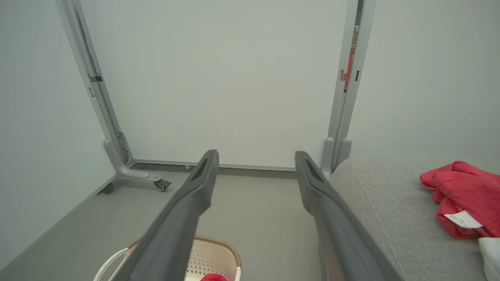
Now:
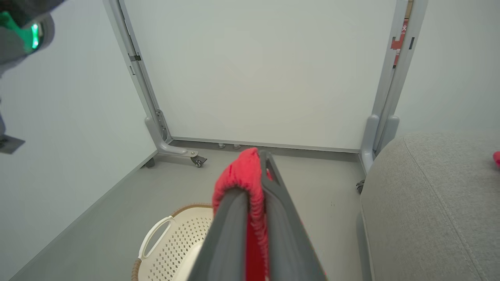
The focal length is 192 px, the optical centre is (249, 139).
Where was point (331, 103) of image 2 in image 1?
[291, 126]
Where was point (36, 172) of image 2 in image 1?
out of view
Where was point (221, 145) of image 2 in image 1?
[187, 167]
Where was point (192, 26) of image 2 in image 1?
[157, 51]
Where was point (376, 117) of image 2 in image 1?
[332, 139]
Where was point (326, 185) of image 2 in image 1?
[290, 204]
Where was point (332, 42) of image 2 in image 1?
[289, 72]
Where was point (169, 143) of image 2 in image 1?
[131, 166]
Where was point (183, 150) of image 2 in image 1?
[146, 174]
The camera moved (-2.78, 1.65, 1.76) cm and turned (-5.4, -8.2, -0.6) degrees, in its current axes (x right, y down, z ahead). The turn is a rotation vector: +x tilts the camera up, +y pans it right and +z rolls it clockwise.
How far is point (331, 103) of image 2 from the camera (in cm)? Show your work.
Match in image 1: (291, 126)
Lens distortion: small
Without the rotation = (291, 126) rotated by (5.4, 8.2, 0.6) degrees = (322, 107)
Shift in x = 322 - 331 = -9 px, too small to triangulate
Depth by eye ≈ 72.4 cm
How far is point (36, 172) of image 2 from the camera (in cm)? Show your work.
Match in image 1: out of view, so can't triangulate
Depth by eye ≈ 49.9 cm
